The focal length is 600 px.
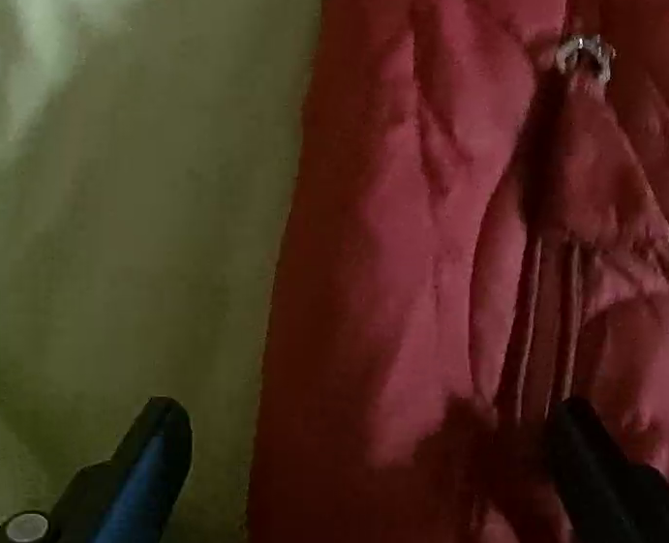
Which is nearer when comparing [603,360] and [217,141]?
[603,360]

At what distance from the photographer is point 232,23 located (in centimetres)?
18.8

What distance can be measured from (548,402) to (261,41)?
14.1 cm

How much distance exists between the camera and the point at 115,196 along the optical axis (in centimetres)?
15.9

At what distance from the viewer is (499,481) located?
11.7cm

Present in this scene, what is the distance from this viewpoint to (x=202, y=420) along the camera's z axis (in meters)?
0.140

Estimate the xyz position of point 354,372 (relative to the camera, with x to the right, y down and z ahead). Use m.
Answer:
(0.004, 0.018, 0.106)

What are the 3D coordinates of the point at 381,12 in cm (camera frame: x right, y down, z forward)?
(1.2, -7.0, 15.1)

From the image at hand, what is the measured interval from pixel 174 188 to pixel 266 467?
86 millimetres

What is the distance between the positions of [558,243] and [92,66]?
149 mm

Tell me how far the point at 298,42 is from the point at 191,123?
4.7 cm

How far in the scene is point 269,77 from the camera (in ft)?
0.594

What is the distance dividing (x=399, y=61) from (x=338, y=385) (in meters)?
0.083

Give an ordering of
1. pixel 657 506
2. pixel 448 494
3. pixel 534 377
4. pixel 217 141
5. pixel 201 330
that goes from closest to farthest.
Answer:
pixel 657 506 < pixel 448 494 < pixel 534 377 < pixel 201 330 < pixel 217 141

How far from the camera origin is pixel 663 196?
0.157m

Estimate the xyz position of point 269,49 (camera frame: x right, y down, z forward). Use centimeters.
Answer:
(-2.2, -7.2, 18.5)

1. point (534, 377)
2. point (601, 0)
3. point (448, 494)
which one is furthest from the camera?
point (601, 0)

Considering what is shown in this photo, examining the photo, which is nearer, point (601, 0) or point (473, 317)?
point (473, 317)

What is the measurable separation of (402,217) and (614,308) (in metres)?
0.063

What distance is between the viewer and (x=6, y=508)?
0.377 feet

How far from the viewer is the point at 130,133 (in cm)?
16.7

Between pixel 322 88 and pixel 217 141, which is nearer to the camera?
pixel 322 88

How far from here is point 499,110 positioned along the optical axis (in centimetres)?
15.2
